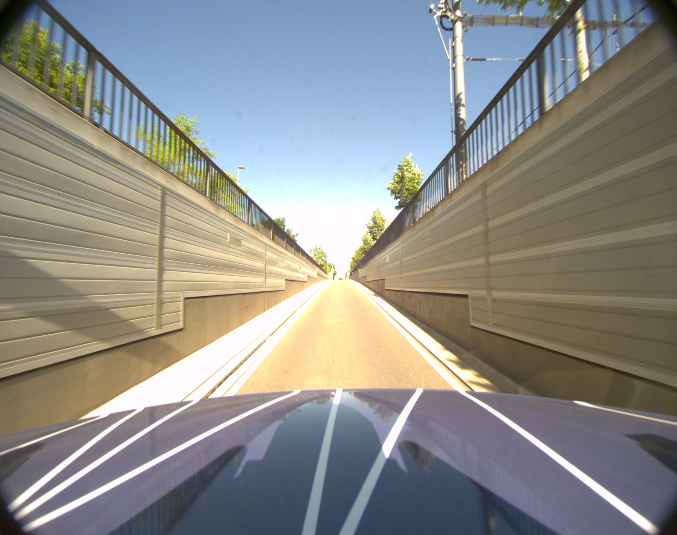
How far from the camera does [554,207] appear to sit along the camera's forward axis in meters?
2.33

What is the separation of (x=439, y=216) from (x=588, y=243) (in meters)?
3.32

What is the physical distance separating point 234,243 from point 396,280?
19.1 feet

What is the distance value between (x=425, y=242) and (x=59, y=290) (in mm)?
6159

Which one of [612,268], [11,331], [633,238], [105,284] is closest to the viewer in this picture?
[633,238]

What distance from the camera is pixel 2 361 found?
1.92m

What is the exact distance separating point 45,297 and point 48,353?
522mm

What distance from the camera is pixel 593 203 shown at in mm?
1966

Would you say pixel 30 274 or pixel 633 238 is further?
pixel 30 274

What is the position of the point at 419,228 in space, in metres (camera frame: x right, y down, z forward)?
(2.18, -1.13, 6.51)

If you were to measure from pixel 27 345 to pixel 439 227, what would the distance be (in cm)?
590

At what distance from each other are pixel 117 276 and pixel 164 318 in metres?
1.01

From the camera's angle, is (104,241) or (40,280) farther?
(104,241)

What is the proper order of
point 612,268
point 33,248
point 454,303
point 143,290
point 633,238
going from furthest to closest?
point 454,303 → point 143,290 → point 33,248 → point 612,268 → point 633,238

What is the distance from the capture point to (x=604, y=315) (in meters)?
1.90

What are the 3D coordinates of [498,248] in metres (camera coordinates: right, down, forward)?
(2.11, -0.29, 3.17)

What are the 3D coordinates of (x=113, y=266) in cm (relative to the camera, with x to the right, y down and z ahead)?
(-275, -4, 289)

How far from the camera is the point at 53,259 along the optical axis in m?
2.28

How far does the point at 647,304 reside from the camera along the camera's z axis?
1.65 m

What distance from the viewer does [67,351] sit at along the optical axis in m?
2.36

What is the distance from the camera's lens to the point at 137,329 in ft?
10.4

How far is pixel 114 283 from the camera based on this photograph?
113 inches
